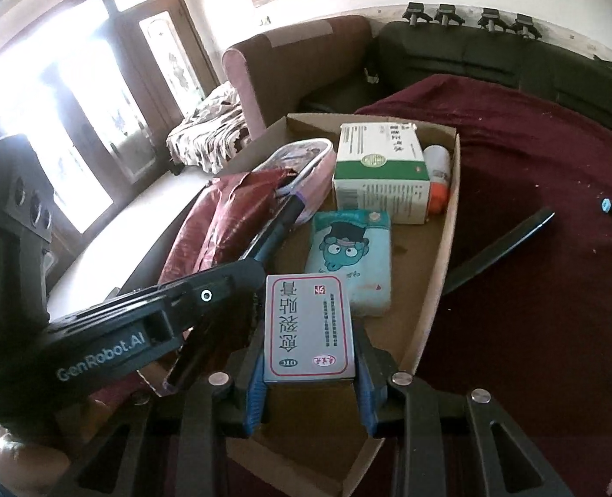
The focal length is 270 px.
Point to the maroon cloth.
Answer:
(540,157)

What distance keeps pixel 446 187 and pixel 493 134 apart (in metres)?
0.18

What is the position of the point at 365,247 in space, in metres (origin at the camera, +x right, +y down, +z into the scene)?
(0.037, -0.001, 0.165)

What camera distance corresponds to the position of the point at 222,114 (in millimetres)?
1956

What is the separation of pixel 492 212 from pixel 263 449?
0.24 meters

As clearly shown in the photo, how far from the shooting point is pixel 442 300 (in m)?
0.15

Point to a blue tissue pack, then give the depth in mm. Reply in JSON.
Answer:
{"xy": [351, 252], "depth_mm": 164}

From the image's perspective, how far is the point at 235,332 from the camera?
13.4 centimetres

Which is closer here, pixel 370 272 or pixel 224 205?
pixel 370 272

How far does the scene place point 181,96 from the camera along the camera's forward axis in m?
2.52

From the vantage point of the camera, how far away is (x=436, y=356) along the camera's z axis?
13.1 centimetres

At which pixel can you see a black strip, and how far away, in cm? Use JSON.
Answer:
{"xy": [501, 252], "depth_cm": 15.0}

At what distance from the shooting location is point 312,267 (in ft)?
0.54

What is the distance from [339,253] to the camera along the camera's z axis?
0.17m

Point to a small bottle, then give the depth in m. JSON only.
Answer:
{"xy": [438, 178], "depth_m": 0.185}

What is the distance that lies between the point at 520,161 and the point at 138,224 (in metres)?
2.54

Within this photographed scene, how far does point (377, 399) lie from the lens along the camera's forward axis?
0.07m

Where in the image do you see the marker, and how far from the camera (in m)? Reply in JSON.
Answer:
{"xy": [275, 235], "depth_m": 0.157}

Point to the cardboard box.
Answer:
(436, 287)

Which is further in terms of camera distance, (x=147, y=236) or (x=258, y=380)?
(x=147, y=236)

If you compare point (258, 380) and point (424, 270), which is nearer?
point (258, 380)

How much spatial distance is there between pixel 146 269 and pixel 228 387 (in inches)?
6.29

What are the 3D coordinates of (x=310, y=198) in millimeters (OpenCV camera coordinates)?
(3, -37, 198)
